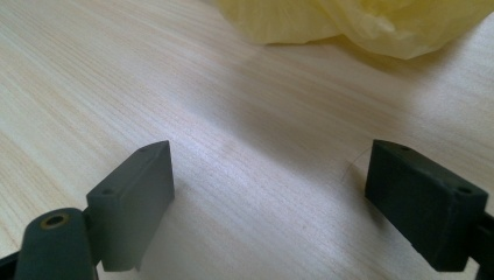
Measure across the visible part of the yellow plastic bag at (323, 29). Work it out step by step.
True span ≈ 12.2 cm
Edges: (238, 29), (468, 29)
Span in pixels = 468 - 238 = 230 px
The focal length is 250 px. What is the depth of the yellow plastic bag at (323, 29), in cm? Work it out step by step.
Distance = focal length · true span / span in pixels = 250 · 12.2 / 230 = 13.3 cm
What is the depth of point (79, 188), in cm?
10.5
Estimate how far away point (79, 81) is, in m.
0.133
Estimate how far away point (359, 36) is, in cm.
13.1
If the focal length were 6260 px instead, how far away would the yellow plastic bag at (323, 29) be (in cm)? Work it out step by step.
Distance = focal length · true span / span in pixels = 6260 · 12.2 / 230 = 332.1 cm
